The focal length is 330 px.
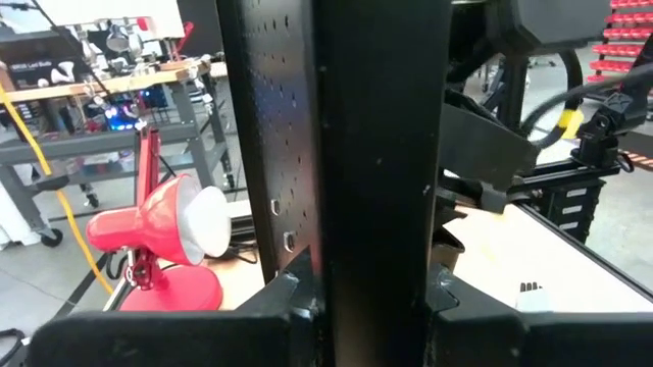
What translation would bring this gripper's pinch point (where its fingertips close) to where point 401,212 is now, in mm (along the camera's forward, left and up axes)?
(-50, -3, 14)

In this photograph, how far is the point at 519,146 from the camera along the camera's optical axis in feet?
0.637

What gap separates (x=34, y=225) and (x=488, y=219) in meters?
2.876

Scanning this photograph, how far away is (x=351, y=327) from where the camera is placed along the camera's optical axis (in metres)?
0.067

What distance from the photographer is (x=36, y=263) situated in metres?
2.063

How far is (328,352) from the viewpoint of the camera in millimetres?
70

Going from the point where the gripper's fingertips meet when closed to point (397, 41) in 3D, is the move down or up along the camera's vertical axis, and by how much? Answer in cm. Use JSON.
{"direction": "up", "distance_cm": 4.1}

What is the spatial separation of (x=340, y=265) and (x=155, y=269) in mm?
463

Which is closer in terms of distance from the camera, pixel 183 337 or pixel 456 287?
pixel 183 337

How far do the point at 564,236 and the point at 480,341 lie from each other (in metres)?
0.567

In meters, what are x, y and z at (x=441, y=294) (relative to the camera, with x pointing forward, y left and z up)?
(0.064, -0.022, -0.021)

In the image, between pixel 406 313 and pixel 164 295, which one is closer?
pixel 406 313

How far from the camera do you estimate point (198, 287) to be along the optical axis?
1.570ft

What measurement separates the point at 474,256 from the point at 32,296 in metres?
2.304

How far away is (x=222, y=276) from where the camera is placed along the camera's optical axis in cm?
53.4

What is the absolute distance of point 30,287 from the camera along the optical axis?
1.854 metres

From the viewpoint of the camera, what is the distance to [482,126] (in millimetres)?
181

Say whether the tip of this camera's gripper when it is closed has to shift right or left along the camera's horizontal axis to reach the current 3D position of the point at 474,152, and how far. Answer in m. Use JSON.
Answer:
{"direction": "right", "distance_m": 0.074}

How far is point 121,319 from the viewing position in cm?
3.4

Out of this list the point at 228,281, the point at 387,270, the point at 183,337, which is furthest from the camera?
the point at 228,281

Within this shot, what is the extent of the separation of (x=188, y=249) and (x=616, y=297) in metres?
0.506

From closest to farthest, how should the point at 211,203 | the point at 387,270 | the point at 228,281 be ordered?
1. the point at 387,270
2. the point at 211,203
3. the point at 228,281

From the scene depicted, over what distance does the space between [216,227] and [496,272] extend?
1.240 ft

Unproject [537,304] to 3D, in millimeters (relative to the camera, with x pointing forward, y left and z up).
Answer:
(398, -254, -143)

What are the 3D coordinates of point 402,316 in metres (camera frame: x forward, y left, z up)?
(0.066, -0.015, -0.026)

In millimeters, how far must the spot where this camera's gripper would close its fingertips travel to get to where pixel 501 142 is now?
128

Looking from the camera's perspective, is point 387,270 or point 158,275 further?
point 158,275
